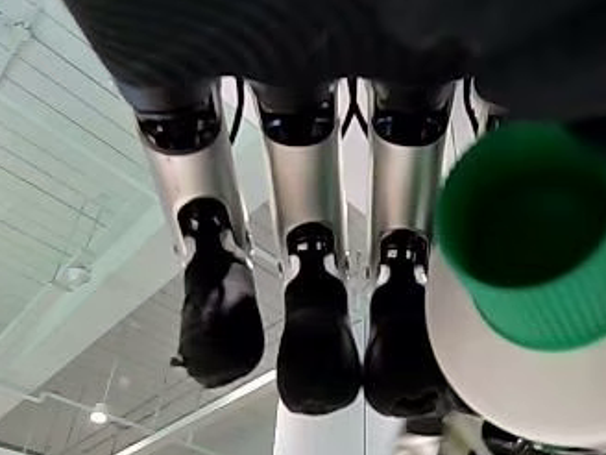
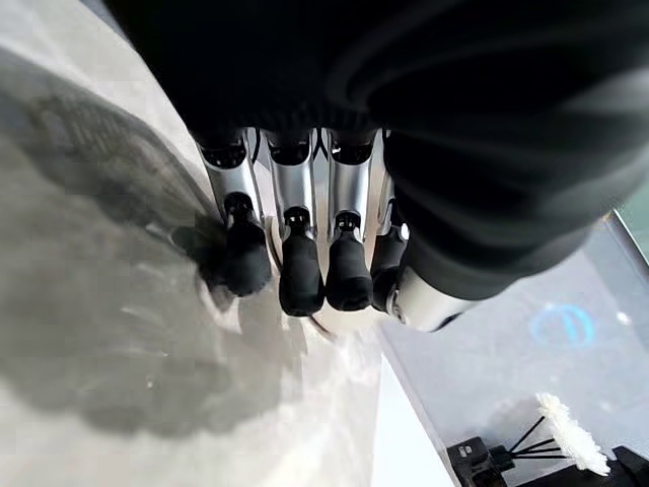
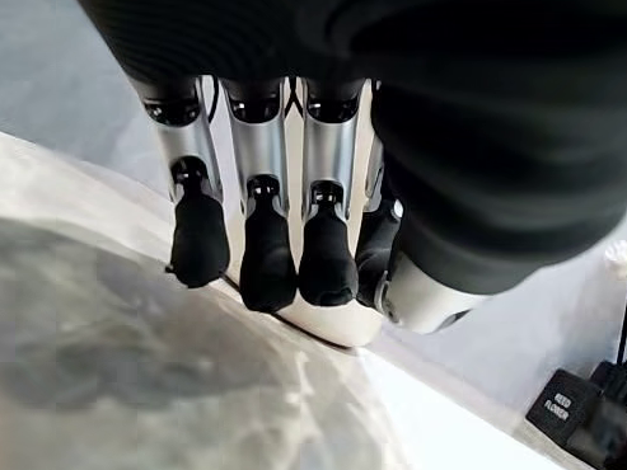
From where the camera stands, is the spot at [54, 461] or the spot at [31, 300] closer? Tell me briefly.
Closer: the spot at [54, 461]
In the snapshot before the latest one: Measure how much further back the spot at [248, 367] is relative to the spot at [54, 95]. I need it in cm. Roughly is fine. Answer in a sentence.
The gap is 3 centimetres.
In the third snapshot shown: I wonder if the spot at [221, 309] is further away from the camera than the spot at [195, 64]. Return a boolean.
True
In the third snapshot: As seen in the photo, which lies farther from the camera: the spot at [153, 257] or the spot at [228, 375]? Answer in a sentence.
The spot at [153, 257] is more distant.
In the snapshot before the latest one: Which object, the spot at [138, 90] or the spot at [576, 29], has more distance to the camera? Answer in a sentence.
The more distant is the spot at [138, 90].
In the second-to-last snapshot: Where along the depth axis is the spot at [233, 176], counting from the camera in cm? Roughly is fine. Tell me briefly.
11 centimetres.
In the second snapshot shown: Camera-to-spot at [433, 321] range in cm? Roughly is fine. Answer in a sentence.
It's roughly 10 centimetres from the lens.
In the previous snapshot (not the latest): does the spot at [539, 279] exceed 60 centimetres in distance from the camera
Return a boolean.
False
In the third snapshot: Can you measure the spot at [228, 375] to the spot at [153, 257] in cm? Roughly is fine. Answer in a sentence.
The distance is about 7 centimetres.
